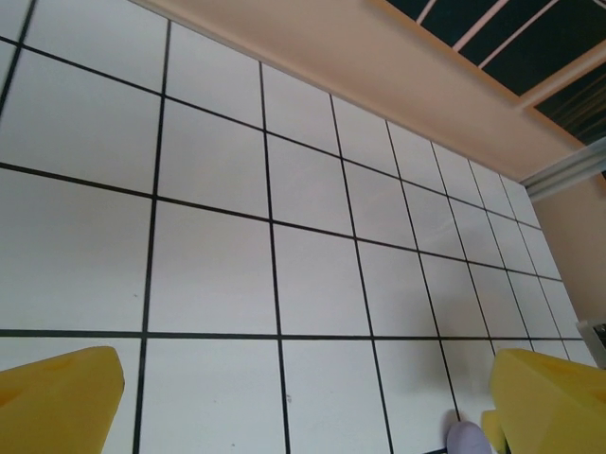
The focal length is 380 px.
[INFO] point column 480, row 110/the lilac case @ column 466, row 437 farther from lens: Point column 480, row 110
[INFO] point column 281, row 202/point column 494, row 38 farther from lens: Point column 494, row 38
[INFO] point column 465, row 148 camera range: 64.6 centimetres
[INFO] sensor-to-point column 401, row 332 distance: 36.8 centimetres
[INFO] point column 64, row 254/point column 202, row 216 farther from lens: Point column 202, row 216
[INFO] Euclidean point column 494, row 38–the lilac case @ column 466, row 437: 45.1 centimetres
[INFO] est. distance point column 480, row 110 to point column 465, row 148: 8.7 centimetres
